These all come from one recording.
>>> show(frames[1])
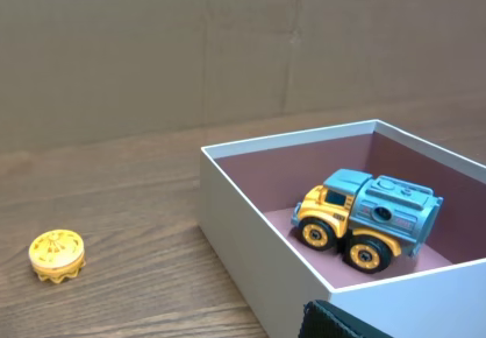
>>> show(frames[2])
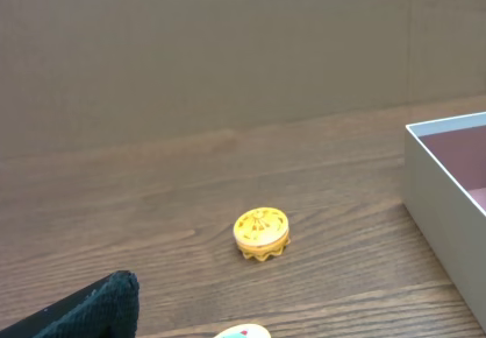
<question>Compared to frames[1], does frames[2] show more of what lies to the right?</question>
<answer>no</answer>
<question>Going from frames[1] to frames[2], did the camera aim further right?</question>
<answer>no</answer>
